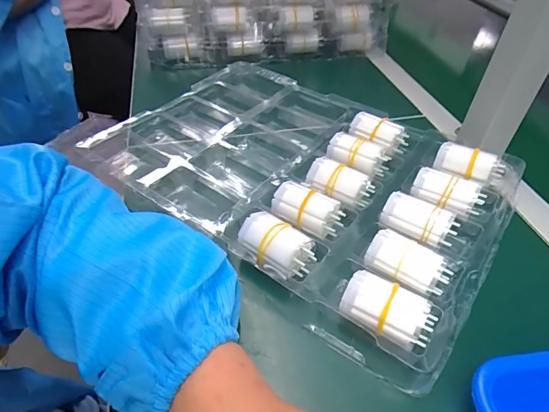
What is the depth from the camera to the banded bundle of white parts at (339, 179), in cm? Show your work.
Edge pixels: (310, 167), (369, 196)
Real size parallel to the image plane ≈ 6.6 cm
Apparent size = √((369 − 310)² + (196 − 167)²) = 66 px
Focal length ≈ 380 px
Distance = focal length × real size / apparent size = 380 × 6.6 / 66 = 38.0 cm
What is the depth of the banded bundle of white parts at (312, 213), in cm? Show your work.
Edge pixels: (274, 192), (342, 226)
Real size parallel to the image plane ≈ 7.0 cm
Apparent size = √((342 − 274)² + (226 − 192)²) = 76 px
Distance = focal length × real size / apparent size = 380 × 7.0 / 76 = 35.0 cm
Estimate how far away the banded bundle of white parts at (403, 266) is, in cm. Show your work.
Edge pixels: (370, 243), (449, 282)
Real size parallel to the image plane ≈ 7.2 cm
Apparent size = √((449 − 370)² + (282 − 243)²) = 88 px
Distance = focal length × real size / apparent size = 380 × 7.2 / 88 = 31.1 cm
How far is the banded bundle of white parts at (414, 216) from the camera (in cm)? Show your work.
Edge pixels: (384, 205), (456, 234)
Real size parallel to the image plane ≈ 7.1 cm
Apparent size = √((456 − 384)² + (234 − 205)²) = 78 px
Distance = focal length × real size / apparent size = 380 × 7.1 / 78 = 34.6 cm
